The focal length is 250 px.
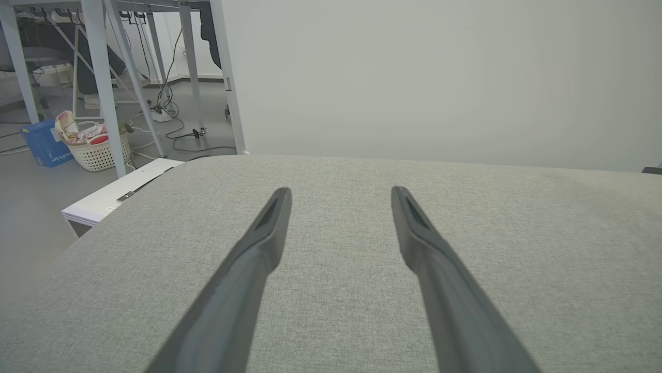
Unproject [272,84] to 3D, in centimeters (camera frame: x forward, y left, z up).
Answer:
(65.7, 15.5, 24.4)

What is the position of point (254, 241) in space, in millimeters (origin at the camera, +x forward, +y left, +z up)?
(76, 23, -19)

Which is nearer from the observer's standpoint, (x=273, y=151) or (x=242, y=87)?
(x=242, y=87)

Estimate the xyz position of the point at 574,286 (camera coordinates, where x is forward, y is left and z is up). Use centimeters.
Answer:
(23.2, -23.4, -10.5)

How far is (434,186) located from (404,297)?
201mm

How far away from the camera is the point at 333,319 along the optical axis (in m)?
0.211

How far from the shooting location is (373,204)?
1.106 ft

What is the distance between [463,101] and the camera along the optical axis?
2.021 ft

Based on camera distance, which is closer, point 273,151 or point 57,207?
point 273,151

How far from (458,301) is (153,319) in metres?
0.254

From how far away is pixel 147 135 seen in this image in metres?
1.501

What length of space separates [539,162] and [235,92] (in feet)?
2.780

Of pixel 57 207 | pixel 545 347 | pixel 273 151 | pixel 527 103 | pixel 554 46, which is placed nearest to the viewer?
pixel 545 347

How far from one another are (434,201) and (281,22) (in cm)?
52.3

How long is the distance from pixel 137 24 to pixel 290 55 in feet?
7.683

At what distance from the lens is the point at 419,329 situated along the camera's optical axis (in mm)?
203

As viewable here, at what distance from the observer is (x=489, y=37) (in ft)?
1.771

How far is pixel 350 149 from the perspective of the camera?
2.383 feet

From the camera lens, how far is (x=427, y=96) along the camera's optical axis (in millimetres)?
620

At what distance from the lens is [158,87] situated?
235.6 centimetres

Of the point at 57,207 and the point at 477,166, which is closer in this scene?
the point at 477,166

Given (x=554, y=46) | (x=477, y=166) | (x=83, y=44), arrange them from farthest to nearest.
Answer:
(x=83, y=44) → (x=554, y=46) → (x=477, y=166)

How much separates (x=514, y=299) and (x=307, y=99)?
59.0 cm
